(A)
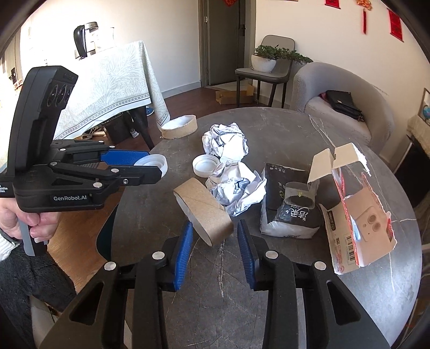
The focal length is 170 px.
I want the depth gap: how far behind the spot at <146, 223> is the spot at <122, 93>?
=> About 35.7 cm.
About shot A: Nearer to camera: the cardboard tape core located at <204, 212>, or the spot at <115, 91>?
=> The cardboard tape core located at <204, 212>.
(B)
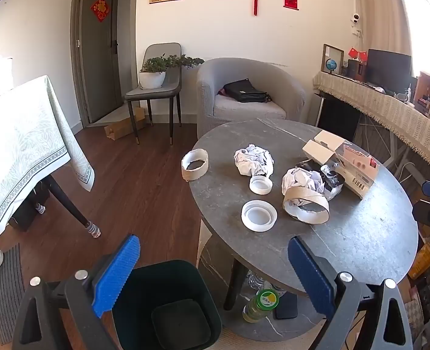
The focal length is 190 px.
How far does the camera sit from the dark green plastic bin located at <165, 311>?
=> About 49.8 cm.
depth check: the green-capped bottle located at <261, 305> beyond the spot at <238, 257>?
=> Yes.
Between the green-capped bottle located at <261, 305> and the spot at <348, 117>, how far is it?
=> About 174.1 cm.
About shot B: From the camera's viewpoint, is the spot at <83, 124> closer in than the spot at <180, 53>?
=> No.
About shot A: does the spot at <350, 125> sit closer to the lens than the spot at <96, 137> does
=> Yes.
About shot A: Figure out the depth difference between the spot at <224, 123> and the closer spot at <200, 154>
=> About 5.7 cm.
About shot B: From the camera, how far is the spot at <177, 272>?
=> About 41.7 cm.
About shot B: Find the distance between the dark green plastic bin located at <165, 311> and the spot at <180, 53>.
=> About 174.0 cm.
